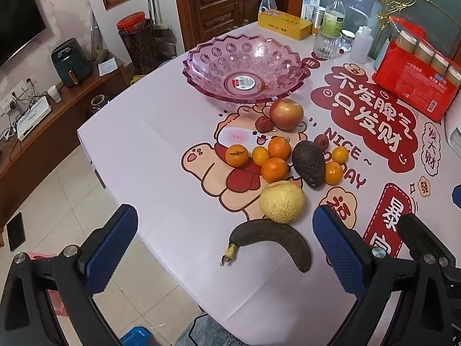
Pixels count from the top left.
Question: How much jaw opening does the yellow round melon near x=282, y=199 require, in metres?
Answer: 0.060 metres

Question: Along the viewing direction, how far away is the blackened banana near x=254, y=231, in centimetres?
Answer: 28.8 centimetres

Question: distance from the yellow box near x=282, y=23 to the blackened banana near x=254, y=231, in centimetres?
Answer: 66.6 centimetres

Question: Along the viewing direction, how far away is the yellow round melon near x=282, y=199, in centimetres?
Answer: 26.9 centimetres

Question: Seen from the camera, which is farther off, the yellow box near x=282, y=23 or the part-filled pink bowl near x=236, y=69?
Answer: the yellow box

